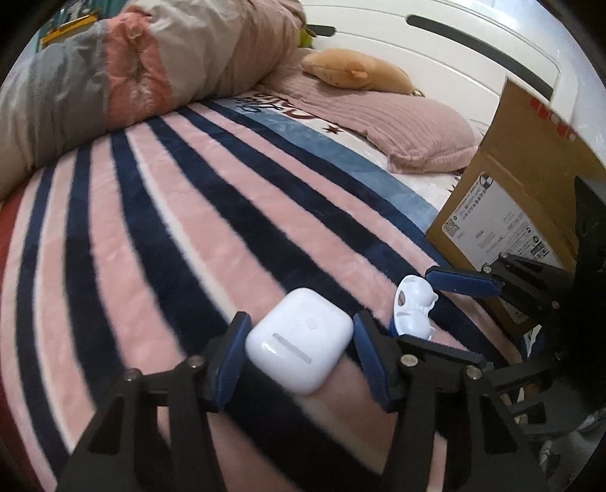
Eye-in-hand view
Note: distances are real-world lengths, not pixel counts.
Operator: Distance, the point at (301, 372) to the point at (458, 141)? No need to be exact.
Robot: 444mm
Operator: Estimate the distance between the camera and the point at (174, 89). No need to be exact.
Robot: Looks like 289mm.
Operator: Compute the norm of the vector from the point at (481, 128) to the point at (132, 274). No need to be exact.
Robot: I'd say 817mm.
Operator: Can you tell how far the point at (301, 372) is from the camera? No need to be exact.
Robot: About 95mm from the camera.
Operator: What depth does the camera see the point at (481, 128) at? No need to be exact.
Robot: Approximately 447mm.
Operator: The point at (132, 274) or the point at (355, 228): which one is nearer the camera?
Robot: The point at (132, 274) is nearer the lens.
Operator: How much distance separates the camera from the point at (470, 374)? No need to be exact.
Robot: The camera is 61mm from the point at (470, 374).
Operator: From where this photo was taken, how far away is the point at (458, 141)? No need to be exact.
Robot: About 314mm.
